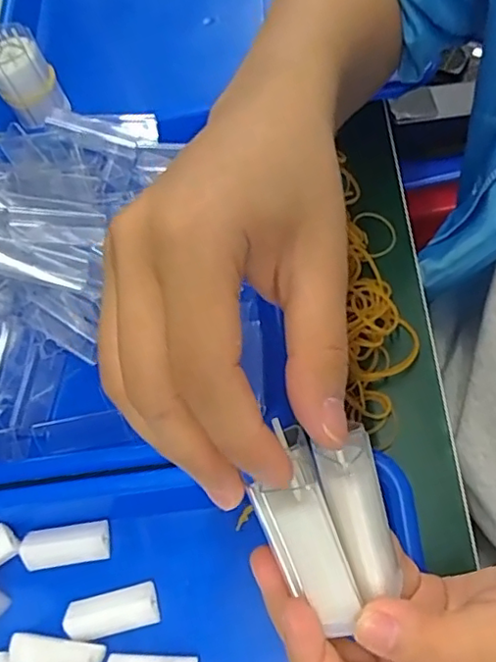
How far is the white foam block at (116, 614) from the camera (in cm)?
30.7
